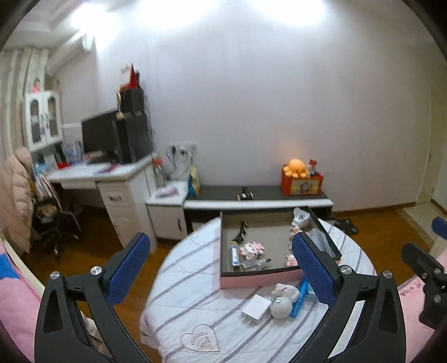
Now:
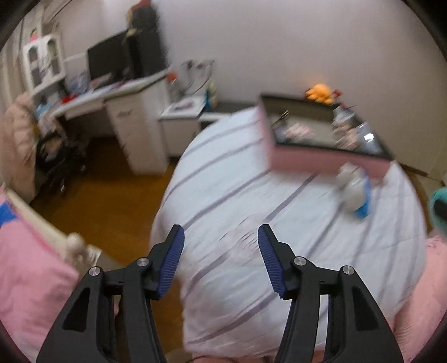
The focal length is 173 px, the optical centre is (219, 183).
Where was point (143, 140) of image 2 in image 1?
[132, 224]
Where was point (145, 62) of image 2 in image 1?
[132, 148]
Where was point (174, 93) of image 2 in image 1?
[160, 177]
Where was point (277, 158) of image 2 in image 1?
[223, 283]
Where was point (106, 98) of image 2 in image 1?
[98, 180]
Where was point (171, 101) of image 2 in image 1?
[157, 186]
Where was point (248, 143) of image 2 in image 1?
[208, 264]
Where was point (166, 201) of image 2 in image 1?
[148, 308]
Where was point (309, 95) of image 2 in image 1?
[285, 172]
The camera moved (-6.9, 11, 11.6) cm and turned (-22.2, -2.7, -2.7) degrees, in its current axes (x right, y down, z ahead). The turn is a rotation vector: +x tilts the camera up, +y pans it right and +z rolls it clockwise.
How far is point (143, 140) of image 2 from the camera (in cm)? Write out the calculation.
Same point in image 1: (132, 224)
Lens distortion: too large to triangulate
Depth ≈ 109.8 cm
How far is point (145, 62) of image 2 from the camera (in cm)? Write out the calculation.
Same point in image 1: (132, 148)
Lens distortion: too large to triangulate
Depth ≈ 86.7 cm
